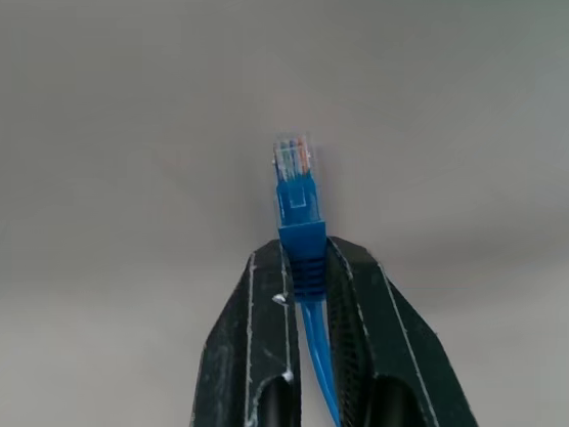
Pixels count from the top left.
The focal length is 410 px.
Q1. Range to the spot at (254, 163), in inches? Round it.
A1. 4

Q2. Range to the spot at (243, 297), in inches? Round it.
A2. 3

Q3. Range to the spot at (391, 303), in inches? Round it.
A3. 3

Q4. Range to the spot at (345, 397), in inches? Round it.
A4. 3

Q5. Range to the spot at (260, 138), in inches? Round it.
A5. 4

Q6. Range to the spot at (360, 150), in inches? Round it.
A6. 4

